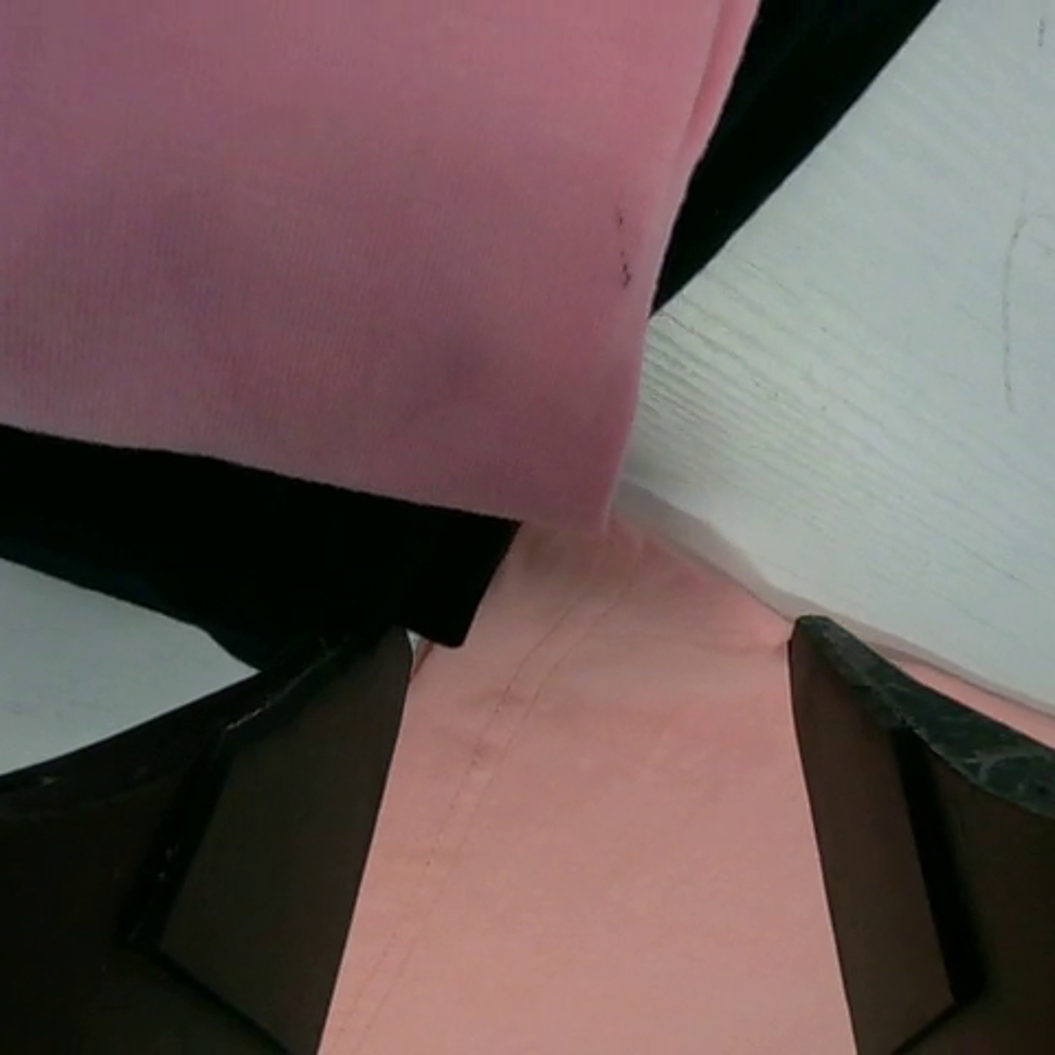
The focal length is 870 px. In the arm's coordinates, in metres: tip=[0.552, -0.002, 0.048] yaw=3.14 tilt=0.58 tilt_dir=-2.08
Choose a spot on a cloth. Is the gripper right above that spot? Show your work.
Cloth: at (313, 240)
Where the gripper would land: (559, 573)
Gap right in the picture ≈ -0.037 m
Gap up in the picture ≈ 0.067 m
Picture right, in the arm's axes = (cos(yaw), sin(yaw)) = (cos(3.14), sin(3.14)) = (-1.000, 0.002)
Picture up, in the arm's axes = (-sin(yaw), cos(yaw)) = (-0.002, -1.000)
Move = gap right × picture right + gap up × picture up = -0.037 × (-1.000, 0.002) + 0.067 × (-0.002, -1.000) = (0.037, -0.067) m
Target = tip + move = (0.552, -0.002) + (0.037, -0.067) = (0.589, -0.069) m
Distance to move = √(0.037² + (-0.067)²) = 0.077 m
Lined up (within 0.02 m)? 0.077 ≥ 0.02, so no
